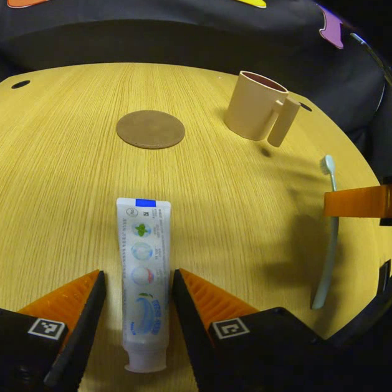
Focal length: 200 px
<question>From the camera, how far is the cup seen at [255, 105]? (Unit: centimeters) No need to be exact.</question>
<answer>Depth: 23 cm.</answer>
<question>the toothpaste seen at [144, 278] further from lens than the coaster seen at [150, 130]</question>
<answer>No</answer>
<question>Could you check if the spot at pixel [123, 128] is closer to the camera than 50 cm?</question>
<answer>Yes</answer>
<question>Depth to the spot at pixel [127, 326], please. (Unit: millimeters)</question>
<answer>The camera is 103 mm from the spot at pixel [127, 326].</answer>
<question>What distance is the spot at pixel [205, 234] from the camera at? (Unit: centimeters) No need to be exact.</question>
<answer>Roughly 18 cm.</answer>
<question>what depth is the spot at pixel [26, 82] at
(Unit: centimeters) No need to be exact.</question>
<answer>Maybe 27 cm.</answer>
